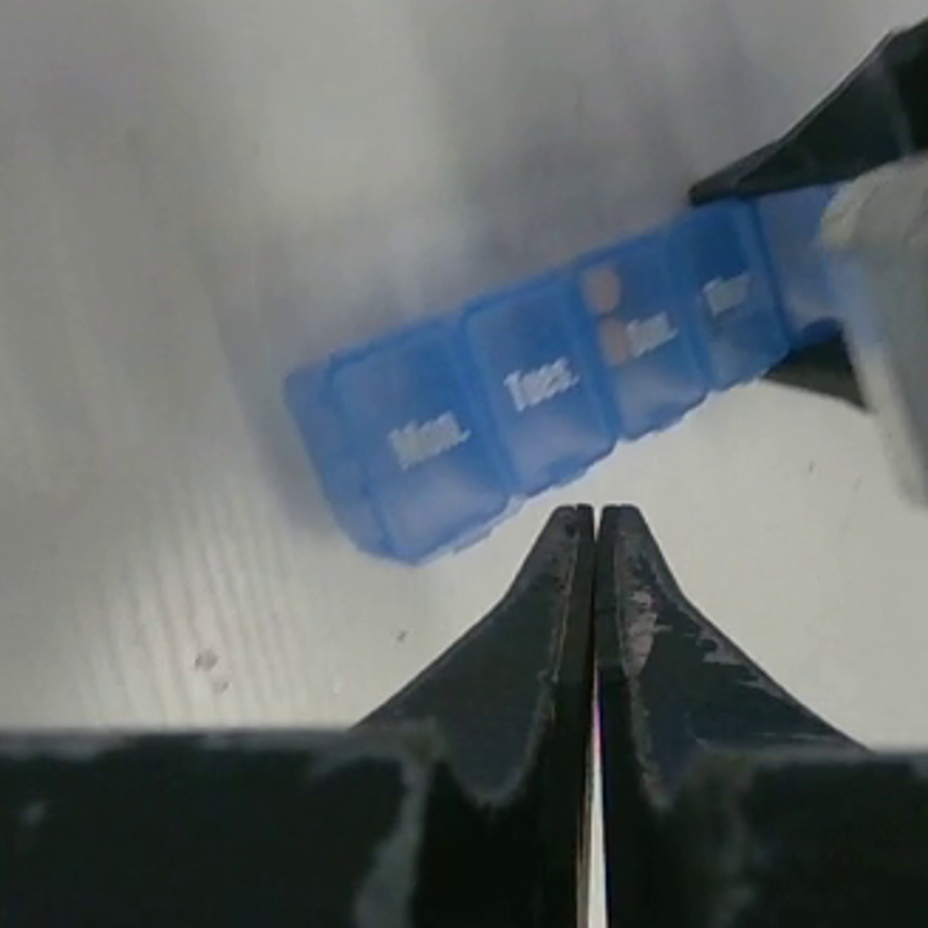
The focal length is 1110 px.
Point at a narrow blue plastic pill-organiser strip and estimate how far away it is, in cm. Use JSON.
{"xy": [439, 422], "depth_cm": 19.7}
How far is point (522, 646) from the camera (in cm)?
9.5
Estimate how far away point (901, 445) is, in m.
0.121
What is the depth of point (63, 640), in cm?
17.7
